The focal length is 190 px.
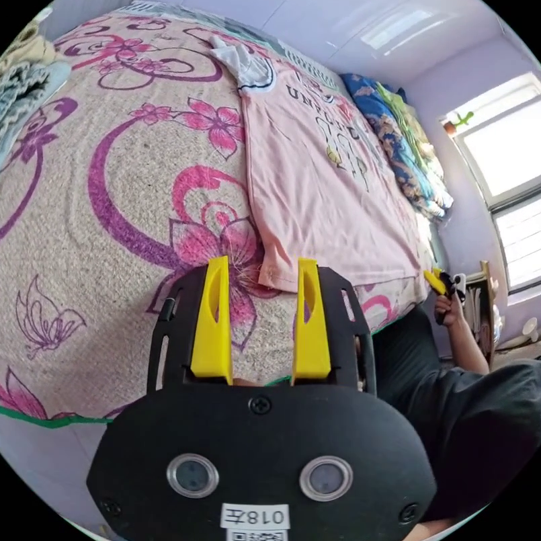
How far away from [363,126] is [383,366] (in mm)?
1000

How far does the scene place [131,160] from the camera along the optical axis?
134mm

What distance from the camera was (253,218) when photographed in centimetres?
20.6

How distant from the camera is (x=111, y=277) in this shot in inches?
4.49

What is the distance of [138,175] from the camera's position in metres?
0.137

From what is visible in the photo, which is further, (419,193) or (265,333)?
(419,193)

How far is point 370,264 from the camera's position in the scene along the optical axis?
32.8cm

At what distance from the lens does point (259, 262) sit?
0.193m

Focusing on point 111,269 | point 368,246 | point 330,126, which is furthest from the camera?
point 330,126

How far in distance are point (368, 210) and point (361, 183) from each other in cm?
8.3

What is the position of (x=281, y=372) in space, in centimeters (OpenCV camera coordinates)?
(1.3, 11.8, 20.2)

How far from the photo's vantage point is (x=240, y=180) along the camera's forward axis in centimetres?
21.5

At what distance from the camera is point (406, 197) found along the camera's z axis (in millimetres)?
723

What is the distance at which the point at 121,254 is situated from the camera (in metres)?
0.121

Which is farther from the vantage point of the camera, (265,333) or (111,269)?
(265,333)

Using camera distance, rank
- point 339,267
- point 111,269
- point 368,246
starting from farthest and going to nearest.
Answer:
point 368,246
point 339,267
point 111,269

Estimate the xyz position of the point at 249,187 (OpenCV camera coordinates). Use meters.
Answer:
(-0.025, -0.102, 0.217)

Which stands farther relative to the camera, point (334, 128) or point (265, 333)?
point (334, 128)

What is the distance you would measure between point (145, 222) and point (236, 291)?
103mm

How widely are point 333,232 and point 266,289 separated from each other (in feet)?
0.529

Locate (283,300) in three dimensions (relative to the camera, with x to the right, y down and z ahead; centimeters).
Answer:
(1.5, 3.3, 20.3)

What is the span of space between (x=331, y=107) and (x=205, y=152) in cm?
63.8

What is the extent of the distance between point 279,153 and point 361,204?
9.00 inches
